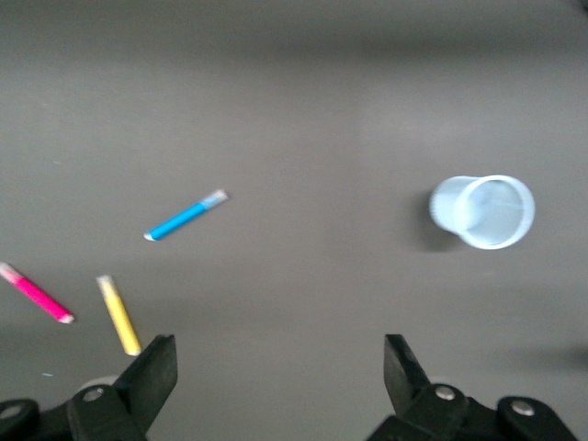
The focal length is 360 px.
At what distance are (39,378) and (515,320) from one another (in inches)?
30.07

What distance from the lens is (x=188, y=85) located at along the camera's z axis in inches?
19.56

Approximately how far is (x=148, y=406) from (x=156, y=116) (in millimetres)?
460

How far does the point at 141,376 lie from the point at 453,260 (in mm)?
503

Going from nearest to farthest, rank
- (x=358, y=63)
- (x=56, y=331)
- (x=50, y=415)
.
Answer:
(x=50, y=415), (x=358, y=63), (x=56, y=331)

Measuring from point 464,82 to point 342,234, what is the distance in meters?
0.273

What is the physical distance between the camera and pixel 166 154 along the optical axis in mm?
513

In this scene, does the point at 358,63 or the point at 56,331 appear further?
the point at 56,331

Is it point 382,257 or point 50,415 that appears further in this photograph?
point 382,257

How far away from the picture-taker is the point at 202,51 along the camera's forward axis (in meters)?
0.489

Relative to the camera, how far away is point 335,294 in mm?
543

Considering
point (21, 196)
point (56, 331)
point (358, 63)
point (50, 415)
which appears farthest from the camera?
point (56, 331)

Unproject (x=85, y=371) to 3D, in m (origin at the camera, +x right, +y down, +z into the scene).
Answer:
(-0.341, 0.242, 0.569)

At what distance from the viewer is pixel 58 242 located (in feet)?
1.756

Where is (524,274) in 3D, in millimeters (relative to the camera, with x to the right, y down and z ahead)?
(345, 79, 535)

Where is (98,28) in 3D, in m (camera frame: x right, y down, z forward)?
(-0.273, -0.267, 0.486)

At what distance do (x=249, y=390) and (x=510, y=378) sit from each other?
418 millimetres

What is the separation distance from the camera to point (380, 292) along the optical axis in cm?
54.2

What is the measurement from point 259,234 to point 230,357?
20.5 cm

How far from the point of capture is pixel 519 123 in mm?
499

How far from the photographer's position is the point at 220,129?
19.92 inches

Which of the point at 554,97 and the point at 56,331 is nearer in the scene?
the point at 554,97

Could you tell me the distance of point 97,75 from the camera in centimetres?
49.6
